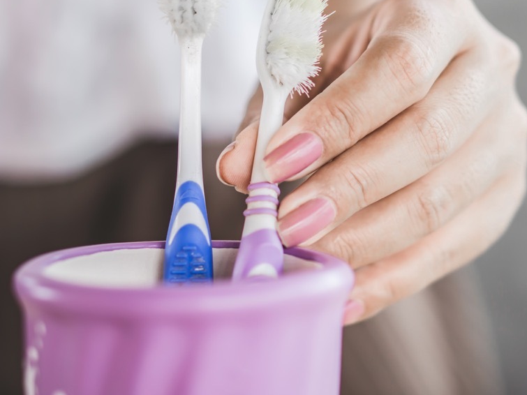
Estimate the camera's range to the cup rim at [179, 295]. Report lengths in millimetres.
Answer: 238
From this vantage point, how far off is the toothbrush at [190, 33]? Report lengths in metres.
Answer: 0.304
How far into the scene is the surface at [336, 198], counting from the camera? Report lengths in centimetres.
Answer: 32.4
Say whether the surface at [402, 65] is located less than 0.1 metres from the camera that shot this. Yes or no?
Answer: No
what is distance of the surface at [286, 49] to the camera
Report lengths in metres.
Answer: 0.305
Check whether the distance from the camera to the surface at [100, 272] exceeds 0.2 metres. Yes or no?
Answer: Yes
